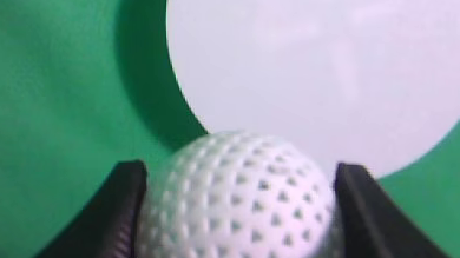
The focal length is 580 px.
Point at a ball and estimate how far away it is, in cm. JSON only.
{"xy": [240, 233], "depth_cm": 9.3}
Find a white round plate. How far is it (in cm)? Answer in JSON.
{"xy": [329, 18], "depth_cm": 20.7}
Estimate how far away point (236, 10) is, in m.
0.205
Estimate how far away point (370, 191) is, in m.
0.105
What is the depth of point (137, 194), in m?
0.102
